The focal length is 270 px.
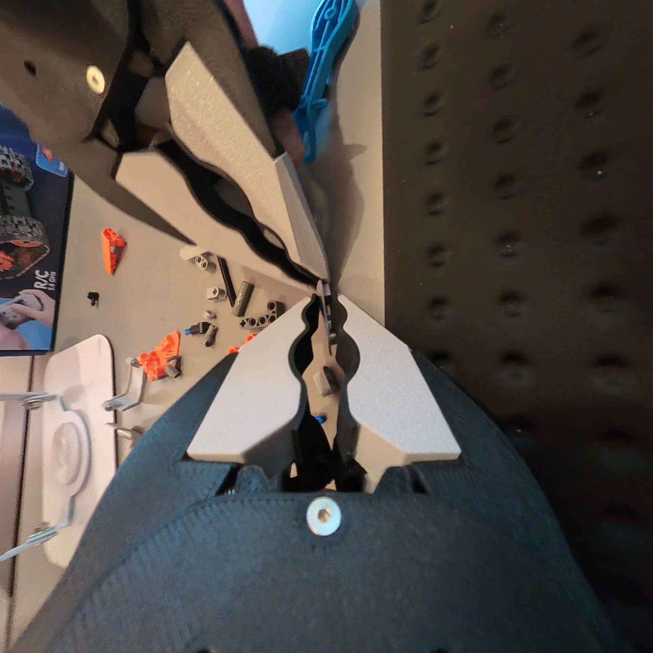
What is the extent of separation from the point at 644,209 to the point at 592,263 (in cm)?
1.9

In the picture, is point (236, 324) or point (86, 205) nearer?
point (236, 324)

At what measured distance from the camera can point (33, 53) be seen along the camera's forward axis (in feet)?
0.296

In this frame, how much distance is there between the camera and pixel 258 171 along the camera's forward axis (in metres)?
0.109

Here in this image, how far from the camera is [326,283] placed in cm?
15.0

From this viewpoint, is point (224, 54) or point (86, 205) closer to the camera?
point (224, 54)

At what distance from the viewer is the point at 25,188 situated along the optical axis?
0.316 m

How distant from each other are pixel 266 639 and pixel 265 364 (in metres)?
0.061

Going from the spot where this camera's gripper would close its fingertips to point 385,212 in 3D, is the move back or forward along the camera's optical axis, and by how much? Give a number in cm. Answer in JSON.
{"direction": "back", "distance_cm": 2.3}

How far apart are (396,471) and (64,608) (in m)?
0.059

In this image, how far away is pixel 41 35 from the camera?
0.087 meters

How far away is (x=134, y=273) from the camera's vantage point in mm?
263

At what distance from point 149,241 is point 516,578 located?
1.015 feet

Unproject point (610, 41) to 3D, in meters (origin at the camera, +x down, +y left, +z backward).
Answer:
(-0.092, -0.091, -0.088)

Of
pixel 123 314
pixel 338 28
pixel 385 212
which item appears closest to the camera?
pixel 385 212

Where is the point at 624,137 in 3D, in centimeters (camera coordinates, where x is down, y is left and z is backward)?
(-5.8, -9.2, -8.5)

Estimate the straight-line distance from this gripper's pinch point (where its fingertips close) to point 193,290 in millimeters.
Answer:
125

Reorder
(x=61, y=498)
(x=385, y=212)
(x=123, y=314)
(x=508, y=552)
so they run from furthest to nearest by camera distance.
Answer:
(x=61, y=498), (x=123, y=314), (x=385, y=212), (x=508, y=552)

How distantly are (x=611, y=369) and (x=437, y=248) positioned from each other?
67mm

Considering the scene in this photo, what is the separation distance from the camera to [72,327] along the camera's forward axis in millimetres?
323

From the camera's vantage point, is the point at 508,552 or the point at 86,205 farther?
the point at 86,205

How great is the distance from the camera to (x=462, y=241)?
106 mm

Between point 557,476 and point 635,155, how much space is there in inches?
4.02

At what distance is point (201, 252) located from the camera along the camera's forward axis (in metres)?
0.206

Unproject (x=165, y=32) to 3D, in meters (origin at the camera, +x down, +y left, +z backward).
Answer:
(-0.092, 0.051, -0.086)

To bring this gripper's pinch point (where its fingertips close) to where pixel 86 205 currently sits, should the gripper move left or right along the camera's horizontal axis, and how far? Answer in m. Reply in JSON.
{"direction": "left", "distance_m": 0.289}

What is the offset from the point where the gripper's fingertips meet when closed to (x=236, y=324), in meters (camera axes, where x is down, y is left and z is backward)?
(0.014, 0.063, -0.040)
